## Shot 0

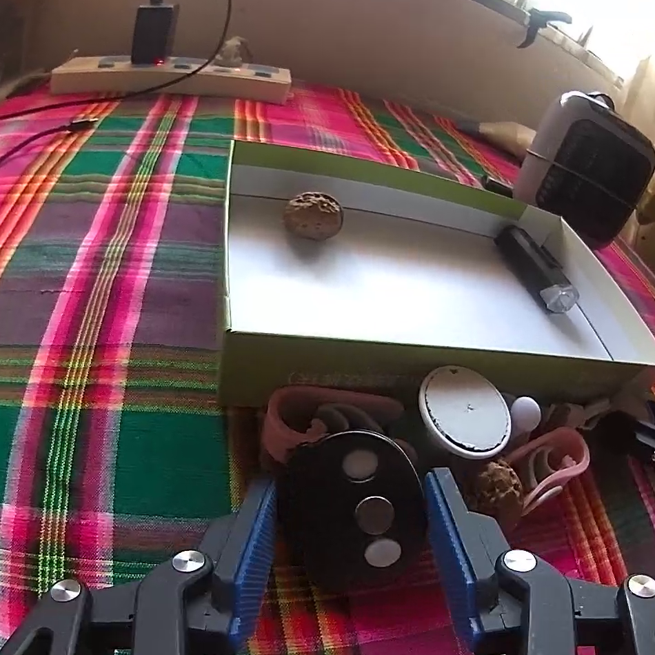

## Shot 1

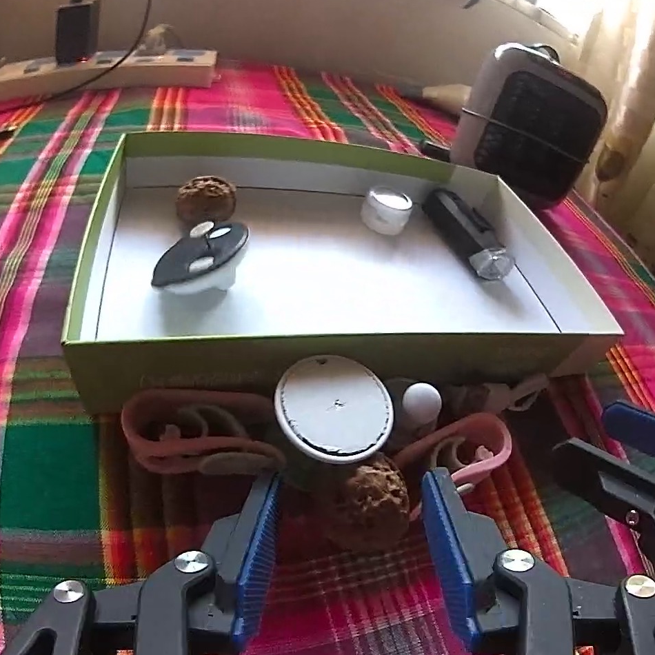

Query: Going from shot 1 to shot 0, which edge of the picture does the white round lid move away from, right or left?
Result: left
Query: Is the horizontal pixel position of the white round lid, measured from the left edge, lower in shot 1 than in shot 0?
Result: yes
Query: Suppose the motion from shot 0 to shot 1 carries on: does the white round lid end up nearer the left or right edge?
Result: left
